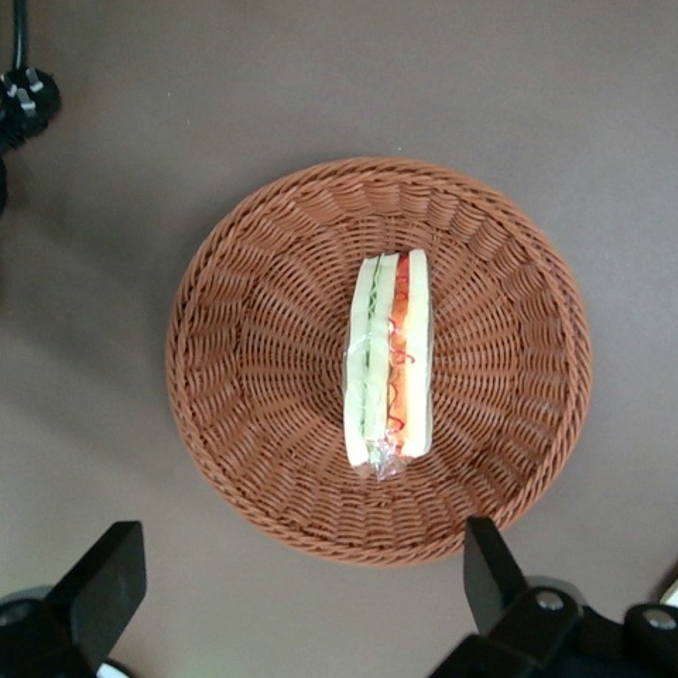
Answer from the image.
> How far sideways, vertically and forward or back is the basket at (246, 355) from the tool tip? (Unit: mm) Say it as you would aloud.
eighty-seven millimetres to the left; two millimetres up; two hundred sixty-seven millimetres forward
